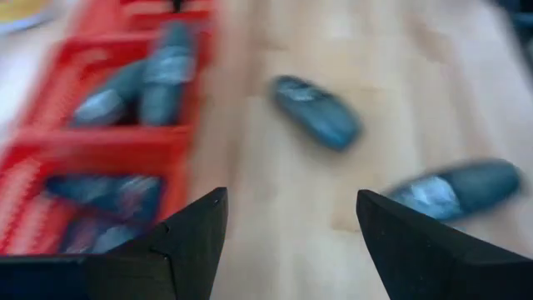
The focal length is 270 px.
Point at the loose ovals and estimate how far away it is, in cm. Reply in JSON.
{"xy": [316, 112], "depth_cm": 24.6}
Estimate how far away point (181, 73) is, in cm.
24.6
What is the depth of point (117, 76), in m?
0.27
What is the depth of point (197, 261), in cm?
7.4
